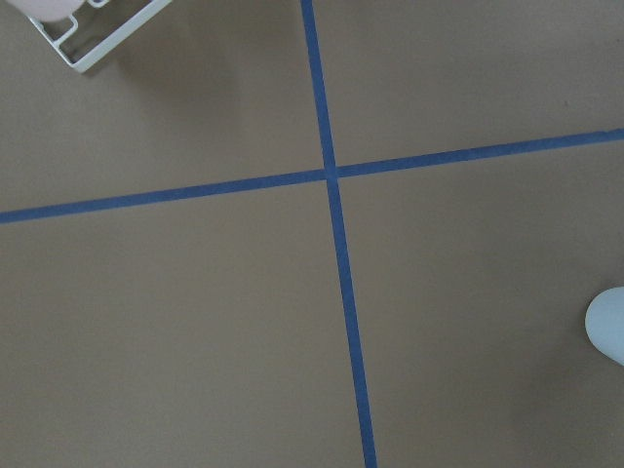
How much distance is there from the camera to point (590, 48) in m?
0.383

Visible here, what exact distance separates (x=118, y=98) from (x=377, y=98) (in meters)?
0.224

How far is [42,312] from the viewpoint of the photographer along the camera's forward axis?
38.8cm

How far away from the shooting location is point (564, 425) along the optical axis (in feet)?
1.212

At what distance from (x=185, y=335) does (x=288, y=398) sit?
0.101m

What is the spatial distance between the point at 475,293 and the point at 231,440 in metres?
0.237

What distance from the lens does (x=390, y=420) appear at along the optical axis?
374 mm

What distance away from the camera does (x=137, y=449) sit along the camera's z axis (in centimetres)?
38.0

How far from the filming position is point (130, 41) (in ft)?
1.300

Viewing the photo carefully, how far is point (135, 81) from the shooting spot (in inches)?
15.52

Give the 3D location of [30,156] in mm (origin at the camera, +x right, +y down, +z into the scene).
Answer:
(-246, -70, 394)

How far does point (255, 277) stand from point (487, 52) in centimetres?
27.4

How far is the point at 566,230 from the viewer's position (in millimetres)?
376

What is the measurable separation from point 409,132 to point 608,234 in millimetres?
185

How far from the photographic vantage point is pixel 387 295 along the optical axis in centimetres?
37.9

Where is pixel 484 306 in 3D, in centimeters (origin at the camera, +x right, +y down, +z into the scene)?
(14.2, 5.8, 37.6)

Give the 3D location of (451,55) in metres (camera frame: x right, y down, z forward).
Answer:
(0.119, -0.155, 0.386)

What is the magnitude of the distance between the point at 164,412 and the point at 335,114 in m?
0.291
